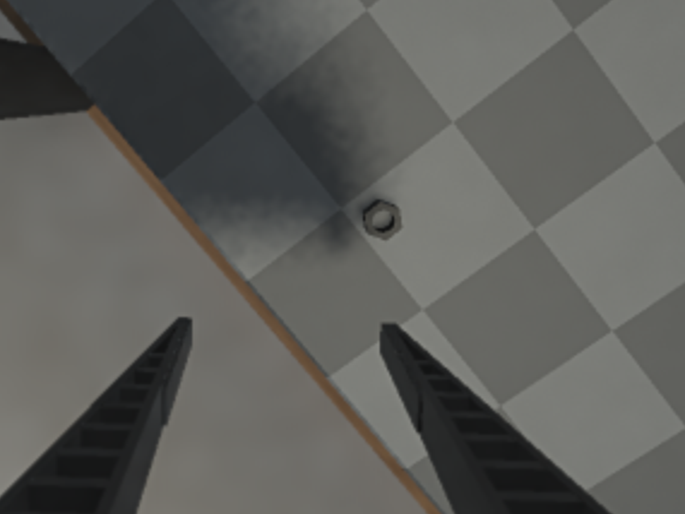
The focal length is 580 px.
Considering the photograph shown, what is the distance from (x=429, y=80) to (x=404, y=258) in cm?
6.7

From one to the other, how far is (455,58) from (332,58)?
4.4 centimetres

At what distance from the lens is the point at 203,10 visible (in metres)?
0.194

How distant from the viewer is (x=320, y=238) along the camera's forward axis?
222 millimetres

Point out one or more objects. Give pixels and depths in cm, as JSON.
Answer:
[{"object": "nut", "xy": [388, 229], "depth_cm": 21.9}]

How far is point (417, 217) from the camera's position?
0.224m

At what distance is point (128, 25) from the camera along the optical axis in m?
0.192

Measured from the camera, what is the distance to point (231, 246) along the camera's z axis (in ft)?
0.720

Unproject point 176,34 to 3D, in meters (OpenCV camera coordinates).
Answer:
(-0.060, -0.080, 0.195)

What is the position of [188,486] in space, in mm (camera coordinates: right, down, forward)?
(-118, 173, 444)

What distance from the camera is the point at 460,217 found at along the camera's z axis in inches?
8.87

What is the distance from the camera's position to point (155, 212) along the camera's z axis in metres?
0.767

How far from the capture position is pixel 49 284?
43.5 cm
